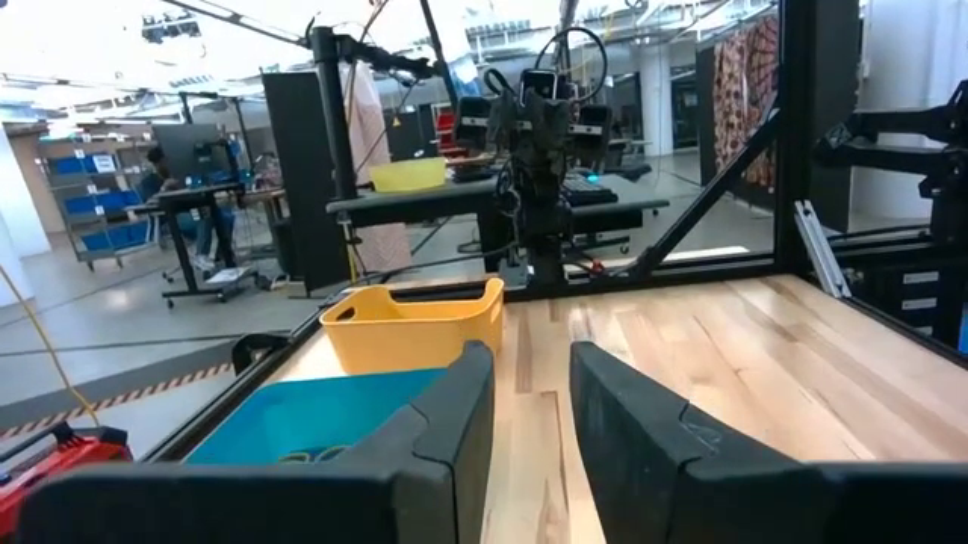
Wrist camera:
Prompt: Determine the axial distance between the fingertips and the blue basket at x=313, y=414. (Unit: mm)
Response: About 277 millimetres

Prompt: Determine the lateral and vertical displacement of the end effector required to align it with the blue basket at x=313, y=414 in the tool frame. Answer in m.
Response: Left by 0.170 metres, down by 0.214 metres

